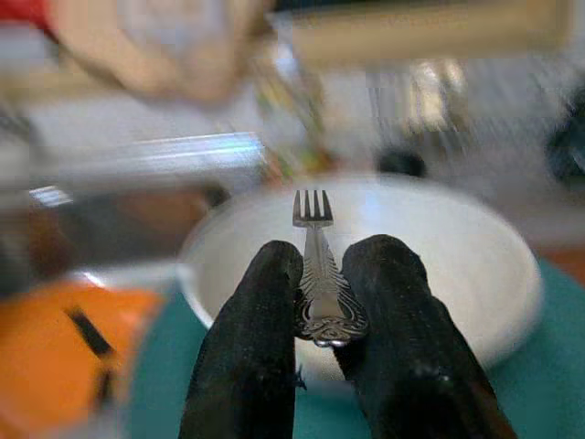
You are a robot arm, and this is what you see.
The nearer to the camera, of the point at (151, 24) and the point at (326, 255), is the point at (326, 255).
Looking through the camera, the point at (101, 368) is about 38.6 cm away.
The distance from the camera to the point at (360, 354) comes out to 7.2 cm.
